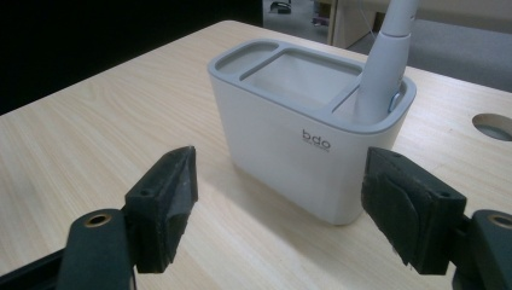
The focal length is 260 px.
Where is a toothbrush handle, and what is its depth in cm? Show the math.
Location: (388, 62)
Opposite edges: (368, 56), (404, 67)
Size in the image = √((404 − 368)² + (67 − 56)²) = 38 px
Physical size ≈ 2.1 cm
Depth = focal length × physical size ÷ size in the image = 260 × 2.1 ÷ 38 = 14.4 cm
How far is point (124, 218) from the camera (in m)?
0.065
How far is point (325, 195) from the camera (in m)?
0.197
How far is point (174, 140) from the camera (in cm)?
31.9
